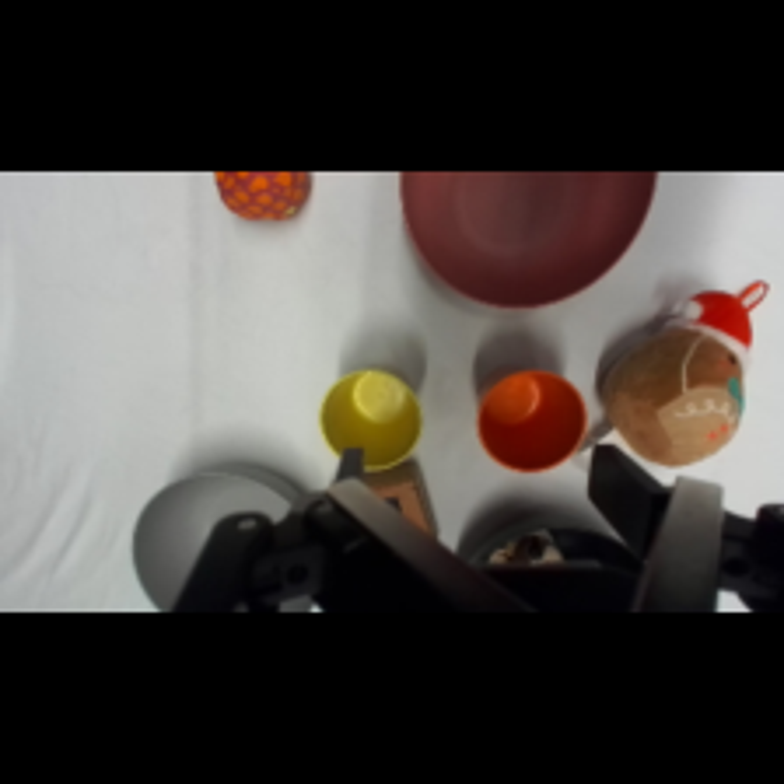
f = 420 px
Suppose the frame were flipped horizontally; would the orange cup at (530, 421) then be leftward of the yellow cup at (372, 411)?
a: no b: yes
b
In a horizontally flipped copy of this photo, which side of the yellow cup at (372, 411) would the orange cup at (530, 421) be on: left or right?
a: right b: left
b
